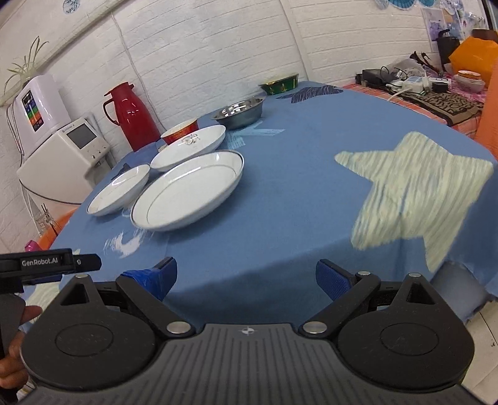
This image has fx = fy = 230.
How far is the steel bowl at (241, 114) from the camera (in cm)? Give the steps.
Actual size ≈ 11.1 cm
Opposite edges: (217, 122), (262, 107)
Size in the image = sqrt((262 - 217)^2 + (122 - 107)^2) = 47 px
Distance = focal length * actual size / size in the image = 230 * 11.1 / 47 = 54.3 cm
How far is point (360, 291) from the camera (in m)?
0.074
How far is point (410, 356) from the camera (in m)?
0.037
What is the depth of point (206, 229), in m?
0.261
